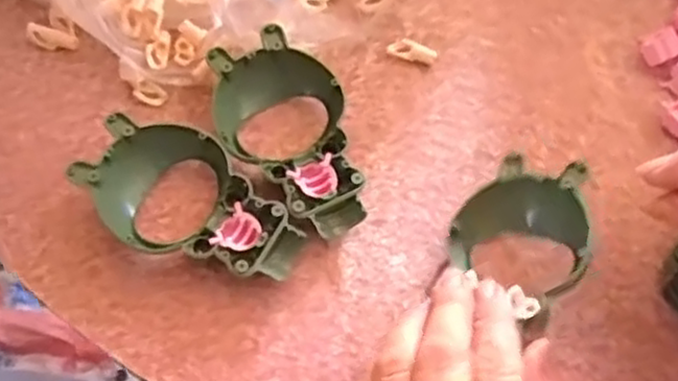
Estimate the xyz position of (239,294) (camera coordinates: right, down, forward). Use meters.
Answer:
(-0.044, 0.046, 0.320)

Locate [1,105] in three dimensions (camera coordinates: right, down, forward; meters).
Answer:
(-0.168, -0.042, 0.359)

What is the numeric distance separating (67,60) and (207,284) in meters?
0.143

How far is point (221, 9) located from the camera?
0.342m

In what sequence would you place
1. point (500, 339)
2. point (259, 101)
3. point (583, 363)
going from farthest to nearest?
point (259, 101), point (583, 363), point (500, 339)

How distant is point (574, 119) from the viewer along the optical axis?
1.192 ft

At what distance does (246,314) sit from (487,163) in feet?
0.440

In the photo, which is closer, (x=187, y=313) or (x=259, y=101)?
(x=187, y=313)

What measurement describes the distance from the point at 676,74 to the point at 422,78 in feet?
0.408

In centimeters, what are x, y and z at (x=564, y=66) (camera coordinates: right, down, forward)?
(11.5, -6.4, 37.6)

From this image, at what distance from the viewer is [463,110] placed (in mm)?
362

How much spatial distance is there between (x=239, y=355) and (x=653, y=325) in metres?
0.179

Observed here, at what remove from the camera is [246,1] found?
1.183 feet

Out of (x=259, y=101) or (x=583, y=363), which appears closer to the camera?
(x=583, y=363)

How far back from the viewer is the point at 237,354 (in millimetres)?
307

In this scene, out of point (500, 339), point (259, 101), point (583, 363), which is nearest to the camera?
point (500, 339)

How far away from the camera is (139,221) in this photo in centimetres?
33.5

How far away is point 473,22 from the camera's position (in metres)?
0.385

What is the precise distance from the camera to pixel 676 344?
1.035ft

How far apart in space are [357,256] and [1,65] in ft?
0.679

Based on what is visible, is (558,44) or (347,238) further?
(558,44)

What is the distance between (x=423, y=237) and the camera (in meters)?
0.334
